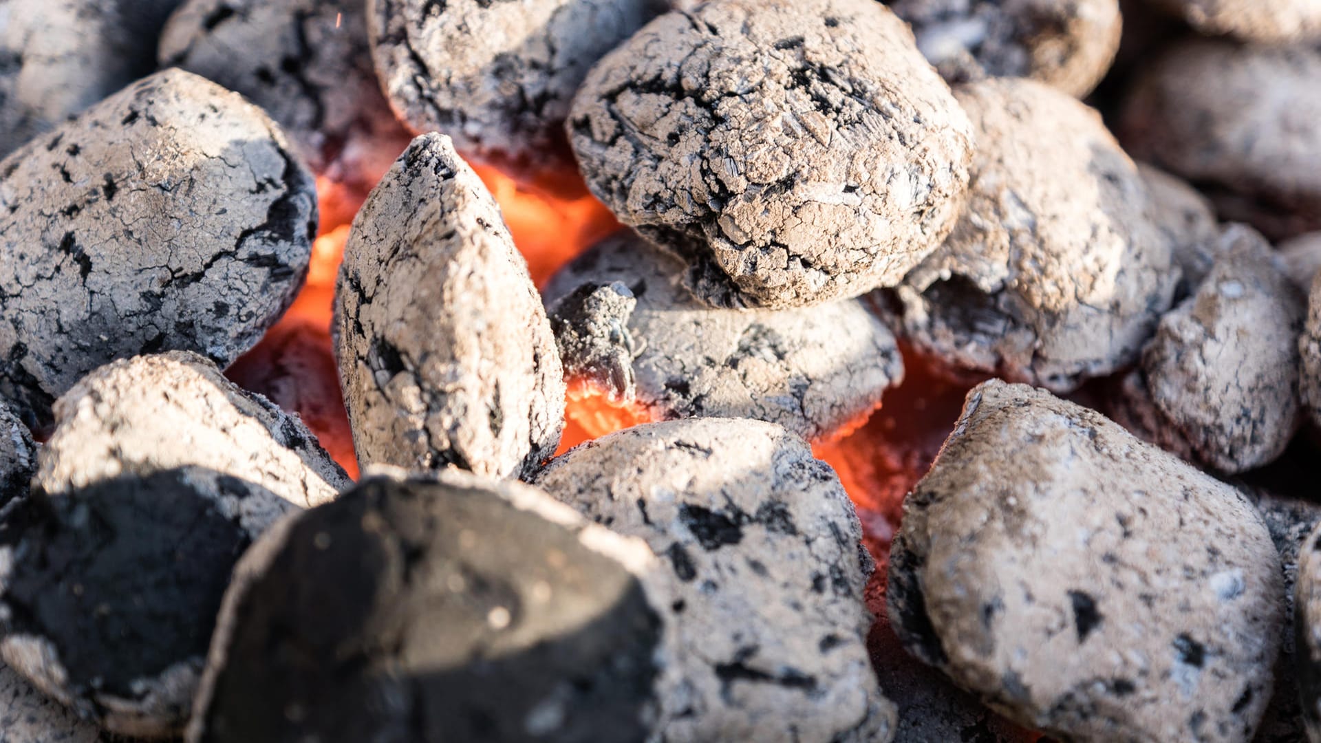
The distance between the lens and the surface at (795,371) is 15.4 cm.
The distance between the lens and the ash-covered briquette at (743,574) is 11.6 cm.
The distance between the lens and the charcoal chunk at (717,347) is 15.3 cm.
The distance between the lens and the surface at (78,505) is 11.2 cm.
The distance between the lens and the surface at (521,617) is 9.2 cm.
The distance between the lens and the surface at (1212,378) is 14.9 cm.
